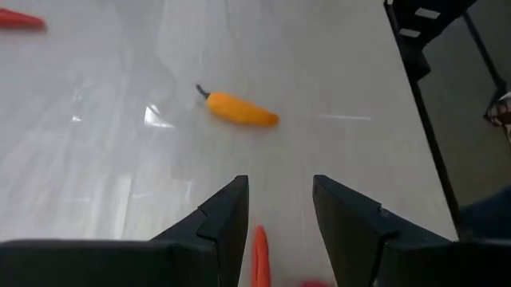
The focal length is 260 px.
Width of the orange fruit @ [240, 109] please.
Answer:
The estimated width of the orange fruit @ [240, 109] is 1.7 cm.
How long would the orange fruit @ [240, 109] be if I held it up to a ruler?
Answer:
A ruler laid along the orange fruit @ [240, 109] would read about 5.6 cm.
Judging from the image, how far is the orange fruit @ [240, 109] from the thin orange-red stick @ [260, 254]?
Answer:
A string stretched from the orange fruit @ [240, 109] to the thin orange-red stick @ [260, 254] would measure 9.8 cm.
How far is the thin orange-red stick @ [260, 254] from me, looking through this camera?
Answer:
The thin orange-red stick @ [260, 254] has a depth from the camera of 15.6 cm.
